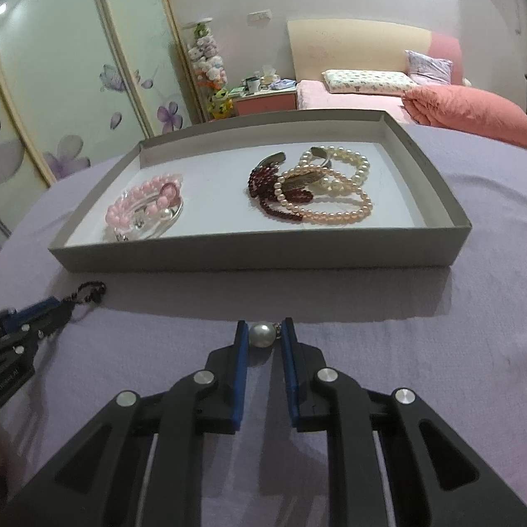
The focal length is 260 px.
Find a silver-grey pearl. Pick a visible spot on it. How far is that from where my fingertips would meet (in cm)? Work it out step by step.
Where the fingertips would meet: at (267, 336), depth ~ 12.9 cm
Silver-grey pearl: at (262, 333), depth ~ 11.8 cm
Forward = object depth - fingertip depth = 11.8 - 12.9 = -1.1 cm
Right of the fingertips ~ -0.2 cm
Down from the fingertips ~ -0.5 cm
Distance = sqrt(forward**2 + right**2 + down**2) = sqrt((-1.1)**2 + (-0.2)**2 + (-0.5)**2) = 1.2 cm
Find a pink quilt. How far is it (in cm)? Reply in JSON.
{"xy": [313, 93], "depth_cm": 134.4}
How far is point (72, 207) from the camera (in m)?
0.296
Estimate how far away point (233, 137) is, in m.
0.277
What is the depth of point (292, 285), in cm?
14.6
